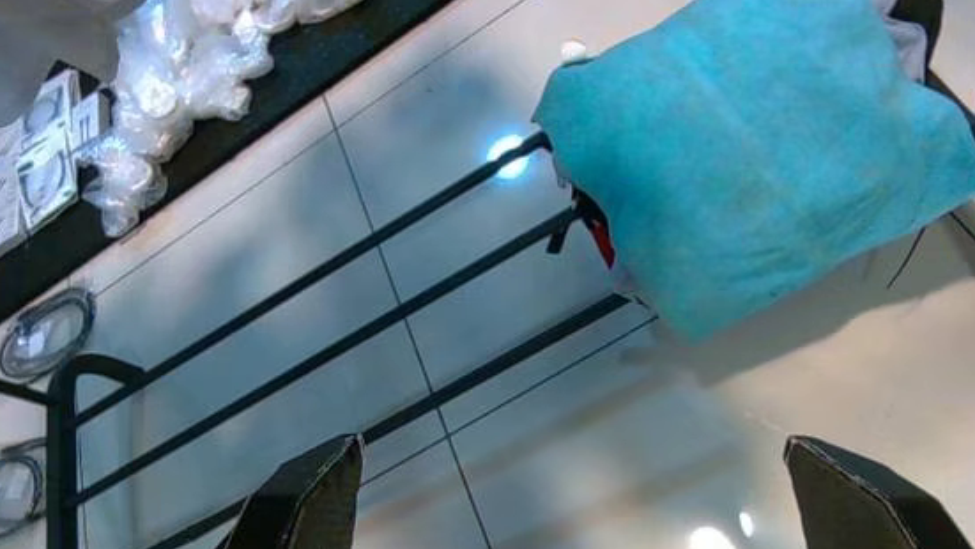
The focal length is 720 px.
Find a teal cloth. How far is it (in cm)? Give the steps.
Pixel: (752, 140)
Opposite edges: (609, 217), (897, 66)
Size in the image = √((897 - 609)² + (217 - 66)²) = 325 px
Actual size ≈ 25.3 cm
Distance = focal length · actual size / size in the image = 720 · 25.3 / 325 = 56.0 cm
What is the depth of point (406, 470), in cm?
79.9
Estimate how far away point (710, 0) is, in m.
0.610
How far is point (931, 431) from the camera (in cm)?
61.6
